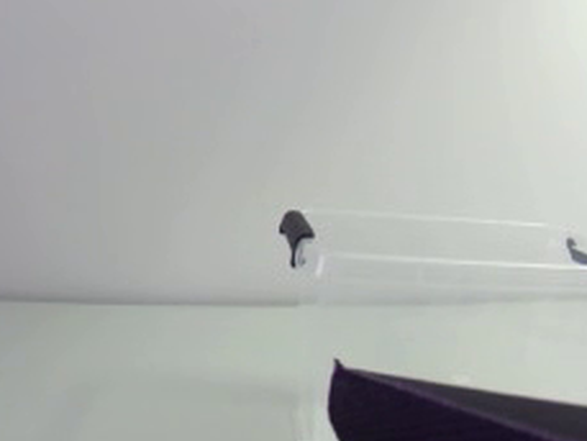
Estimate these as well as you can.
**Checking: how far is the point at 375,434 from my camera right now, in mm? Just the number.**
91

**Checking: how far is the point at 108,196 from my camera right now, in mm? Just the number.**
741

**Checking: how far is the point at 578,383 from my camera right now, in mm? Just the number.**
392

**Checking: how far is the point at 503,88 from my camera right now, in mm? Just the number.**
861

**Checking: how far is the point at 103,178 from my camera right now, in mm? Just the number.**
734

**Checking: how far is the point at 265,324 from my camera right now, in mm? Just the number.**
740

